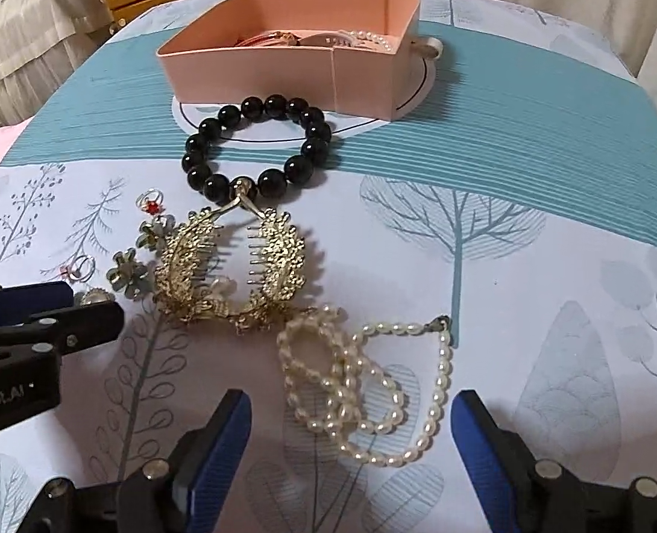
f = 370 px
**Question:** More than 0.07 metres between the camera and point (316, 284)?
**Answer:** yes

**Question:** If I'm looking through this camera, how far away is point (92, 374)? In m, please.
**Answer:** 0.149

**Question:** Do you think point (130, 462) or point (379, 112) is closer to the camera?
**Answer:** point (130, 462)

**Question:** For this image, determine the depth of point (245, 424). In m, please.
**Answer:** 0.110

**Question:** point (589, 267) further than 0.06 metres from cam
**Answer:** yes

**Question:** Point (281, 506) is how far from the camera? In m, please.
**Answer:** 0.116

**Question:** Work out how far point (589, 267) is from point (130, 462). In m, please.
**Answer:** 0.238

